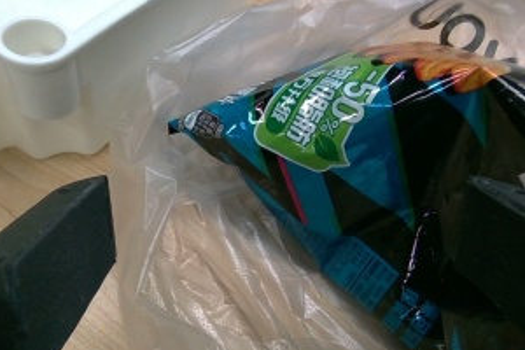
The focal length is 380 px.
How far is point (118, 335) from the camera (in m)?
0.137
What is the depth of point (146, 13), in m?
0.133
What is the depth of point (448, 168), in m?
0.127
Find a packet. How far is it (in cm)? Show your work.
Location: (356, 140)
Endpoints: (318, 261), (501, 63)
Span in pixels = sqrt((501 - 318)**2 + (261 - 63)**2) = 270 px
Actual span ~ 10.1 cm
Depth = focal length * actual span / span in pixels = 380 * 10.1 / 270 = 14.2 cm
